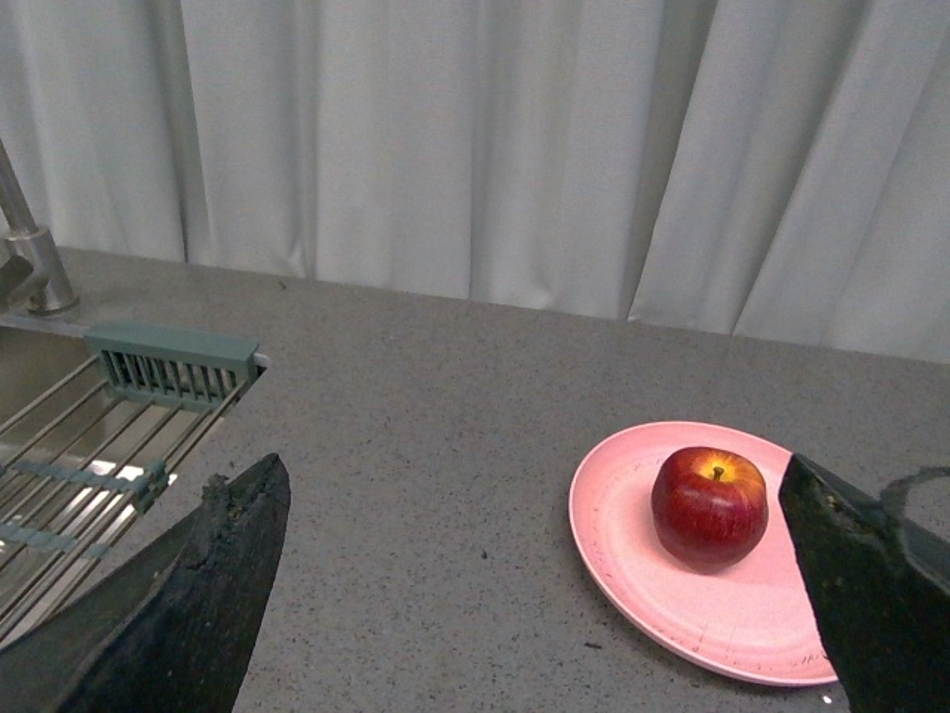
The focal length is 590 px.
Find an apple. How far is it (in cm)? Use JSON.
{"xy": [707, 498], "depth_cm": 38.7}
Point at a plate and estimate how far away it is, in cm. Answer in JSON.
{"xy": [739, 623], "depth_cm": 39.0}
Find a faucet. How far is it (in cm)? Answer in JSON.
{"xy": [34, 278], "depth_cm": 66.9}
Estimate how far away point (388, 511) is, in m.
0.46
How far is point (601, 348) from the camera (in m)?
0.68
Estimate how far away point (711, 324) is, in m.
0.72
